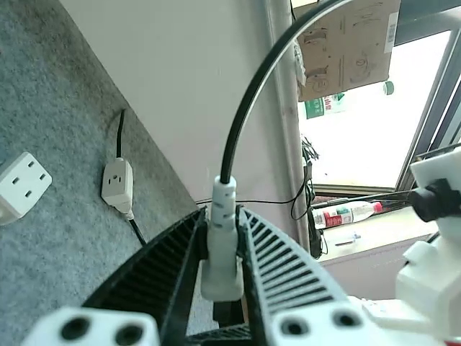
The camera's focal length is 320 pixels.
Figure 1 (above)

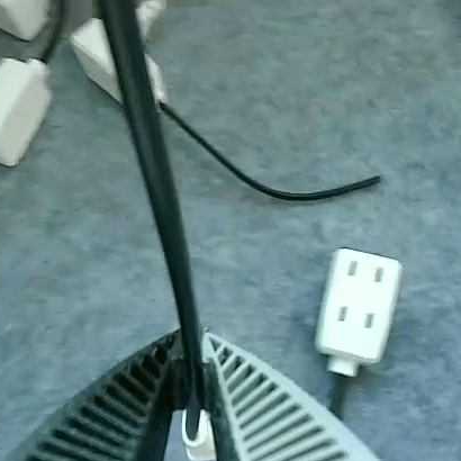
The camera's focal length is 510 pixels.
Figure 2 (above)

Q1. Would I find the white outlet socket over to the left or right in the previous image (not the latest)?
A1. left

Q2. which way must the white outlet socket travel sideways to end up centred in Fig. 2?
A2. left

